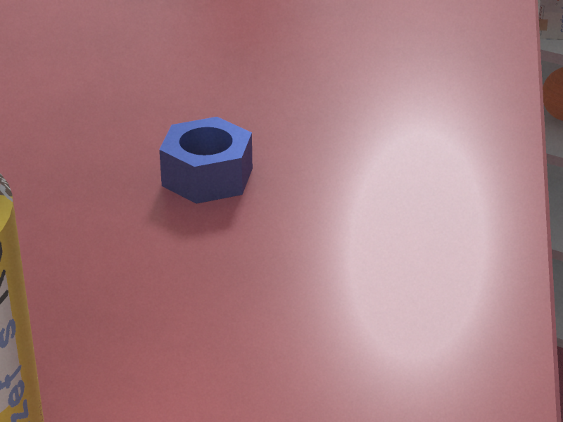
Q1. distance from camera to the nut at pixel [206, 160] in centimeters?
A1. roughly 62.2 cm

Q2. what is distance of point [200, 192] to the camera
Give it in centimeters.
A2. roughly 62.6 cm

Q3. More than 100 cm between the camera and point [198, 153]? Write 1 for yes and 0 for no.
A3. 0

